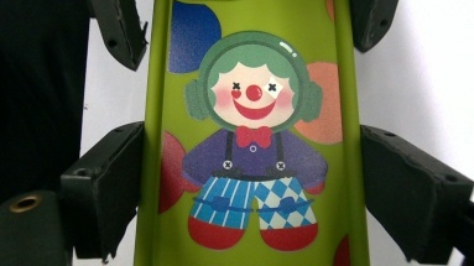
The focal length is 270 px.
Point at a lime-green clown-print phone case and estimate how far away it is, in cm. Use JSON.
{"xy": [253, 199], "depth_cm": 7.9}
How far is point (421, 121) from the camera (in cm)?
16.6
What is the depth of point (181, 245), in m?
0.078
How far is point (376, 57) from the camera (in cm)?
17.8
